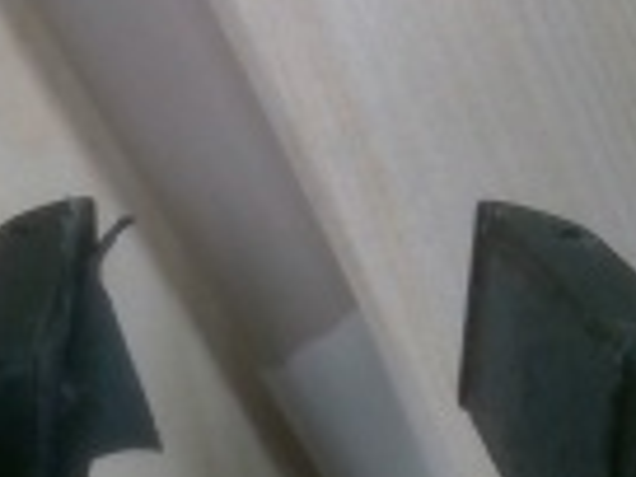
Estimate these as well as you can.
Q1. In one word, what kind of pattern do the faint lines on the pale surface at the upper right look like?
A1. Woodgrain

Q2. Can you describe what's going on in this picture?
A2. Two dark gripper fingers reach in from the left and right edges over a pale surface that looks like wood. Between them, a long greyish-beige strip runs diagonally, with a lighter section toward the bottom. The whole view is quite blurry.

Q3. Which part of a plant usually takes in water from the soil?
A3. The roots

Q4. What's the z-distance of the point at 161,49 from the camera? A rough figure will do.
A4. 140mm

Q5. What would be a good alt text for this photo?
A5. A blurry close-up of dark gripper fingers on either side of a pale diagonal strip.

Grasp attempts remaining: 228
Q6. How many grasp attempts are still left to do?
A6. 228 grasp attempts

